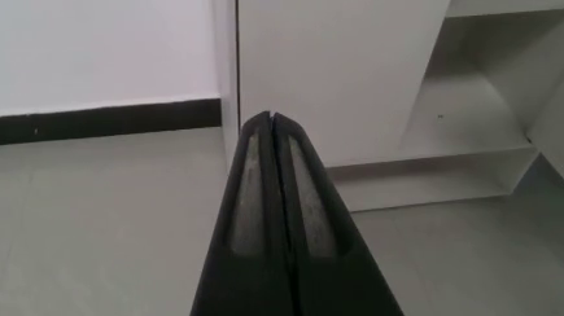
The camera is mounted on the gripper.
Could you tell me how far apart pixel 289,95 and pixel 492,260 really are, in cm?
43.6cm
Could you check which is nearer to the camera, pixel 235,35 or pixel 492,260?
pixel 235,35
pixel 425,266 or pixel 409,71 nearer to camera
pixel 409,71
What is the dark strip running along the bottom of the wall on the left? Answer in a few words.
A black baseboard
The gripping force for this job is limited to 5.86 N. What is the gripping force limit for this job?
The gripping force limit is 5.86 N.
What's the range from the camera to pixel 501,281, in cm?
67.4cm
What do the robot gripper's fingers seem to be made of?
They seem to be made of black plastic with greyish pads on top.
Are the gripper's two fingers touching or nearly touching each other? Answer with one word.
Yes
